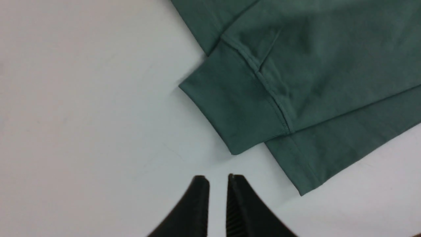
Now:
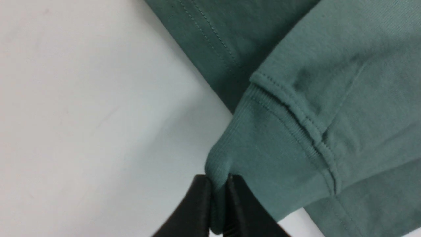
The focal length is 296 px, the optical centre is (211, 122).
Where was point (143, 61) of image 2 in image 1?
[138, 12]
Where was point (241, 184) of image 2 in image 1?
on the gripper
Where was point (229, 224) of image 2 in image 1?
on the gripper
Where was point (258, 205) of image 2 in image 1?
on the gripper
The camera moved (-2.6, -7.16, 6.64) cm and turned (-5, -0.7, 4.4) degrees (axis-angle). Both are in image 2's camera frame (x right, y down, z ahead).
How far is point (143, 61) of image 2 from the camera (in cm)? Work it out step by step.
Match in image 1: (138, 12)
Lens distortion: small
With the camera's turn undone = (138, 12) rotated by (5, 0.7, -4.4) degrees = (130, -12)
Parallax in y = -12 − 61 = -73 px
Pixels from centre = -12 − 122 = -134 px
Depth = (focal length × move down − pixels from centre × move ahead) ÷ parallax = (296 × (-7.16) − (-134) × 6.64) ÷ (-73) = (-2119.36 − (-889.76)) ÷ (-73) = -1229.6 ÷ (-73) = 16.8 cm
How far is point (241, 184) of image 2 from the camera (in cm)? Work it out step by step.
Match in image 1: it moves with the camera, so can't triangulate
Depth by eye ≈ 10.5 cm
